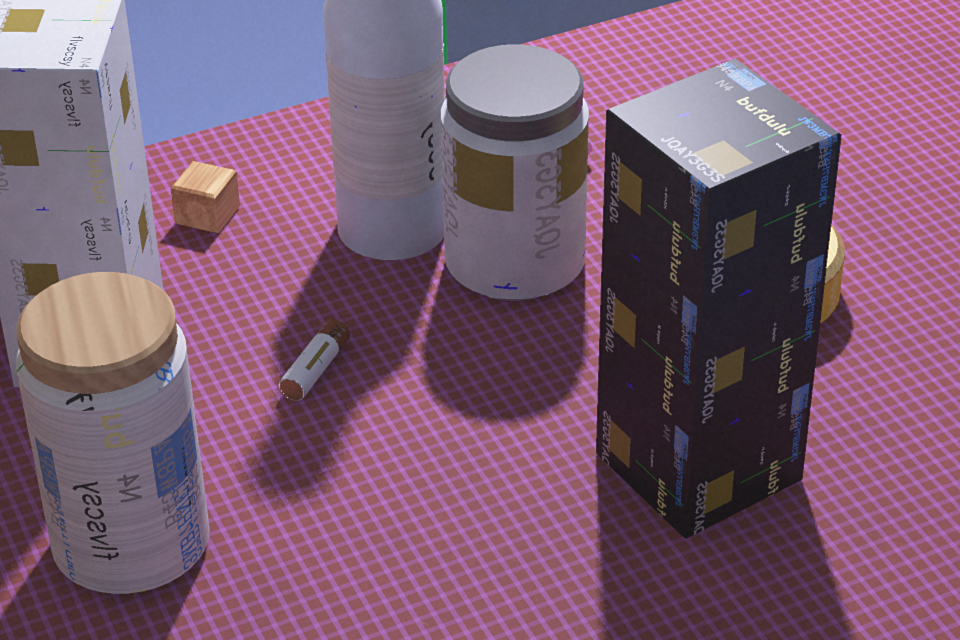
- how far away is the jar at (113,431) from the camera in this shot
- 91.5 centimeters
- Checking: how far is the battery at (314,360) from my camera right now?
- 108.7 centimeters
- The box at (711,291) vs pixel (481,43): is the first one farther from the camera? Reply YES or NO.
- NO
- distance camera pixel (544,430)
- 106.5 centimeters
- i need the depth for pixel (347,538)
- 101.0 centimeters
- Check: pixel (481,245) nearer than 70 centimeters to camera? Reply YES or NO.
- NO
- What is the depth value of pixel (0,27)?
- 99.7 centimeters
